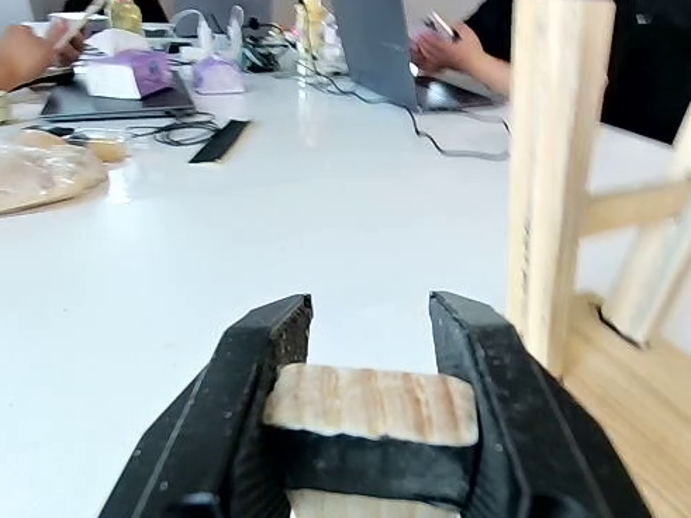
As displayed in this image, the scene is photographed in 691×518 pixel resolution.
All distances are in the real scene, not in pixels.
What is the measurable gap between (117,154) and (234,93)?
40.7 cm

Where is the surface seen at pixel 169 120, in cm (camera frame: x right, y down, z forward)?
(-29.9, -23.5, 75.1)

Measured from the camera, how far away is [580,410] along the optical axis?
57 mm

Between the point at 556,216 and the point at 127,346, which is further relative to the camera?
the point at 127,346

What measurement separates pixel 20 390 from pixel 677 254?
0.42 metres

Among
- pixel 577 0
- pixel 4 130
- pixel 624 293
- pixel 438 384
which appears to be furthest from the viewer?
pixel 4 130

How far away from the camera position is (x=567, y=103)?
0.17 m

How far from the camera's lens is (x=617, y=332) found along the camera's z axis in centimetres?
30.4

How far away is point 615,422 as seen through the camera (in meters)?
0.24

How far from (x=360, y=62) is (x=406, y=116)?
19.1cm

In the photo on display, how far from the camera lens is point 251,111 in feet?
2.76

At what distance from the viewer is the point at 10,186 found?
0.46 meters

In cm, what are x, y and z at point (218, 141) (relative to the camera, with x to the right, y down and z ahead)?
(-19.8, -18.4, 68.6)

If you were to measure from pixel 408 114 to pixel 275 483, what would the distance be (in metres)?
0.88

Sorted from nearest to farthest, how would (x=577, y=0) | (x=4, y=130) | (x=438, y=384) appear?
(x=438, y=384)
(x=577, y=0)
(x=4, y=130)

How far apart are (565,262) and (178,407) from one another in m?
0.20

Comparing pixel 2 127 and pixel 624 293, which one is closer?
pixel 624 293

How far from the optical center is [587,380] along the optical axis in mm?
268

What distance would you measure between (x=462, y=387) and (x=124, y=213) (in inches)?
19.64

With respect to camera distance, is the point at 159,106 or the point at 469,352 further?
the point at 159,106

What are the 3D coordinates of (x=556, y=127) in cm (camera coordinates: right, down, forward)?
(8.8, -5.5, 17.8)

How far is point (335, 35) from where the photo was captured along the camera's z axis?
3.482ft

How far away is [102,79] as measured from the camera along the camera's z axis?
761 mm
